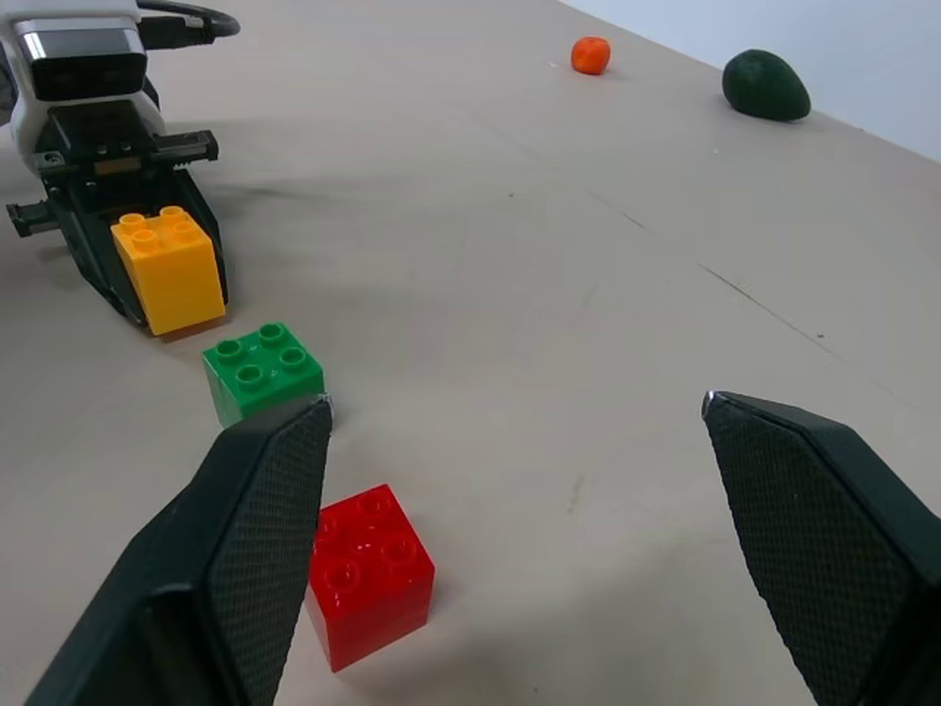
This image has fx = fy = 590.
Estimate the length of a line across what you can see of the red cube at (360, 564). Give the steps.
True span ≈ 4.3 cm
Edges: (336, 503), (392, 641)
Span in the image = √((392 − 336)² + (641 − 503)²) = 149 px
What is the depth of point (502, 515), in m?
0.201
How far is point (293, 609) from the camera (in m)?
0.079
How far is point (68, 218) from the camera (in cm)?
24.4
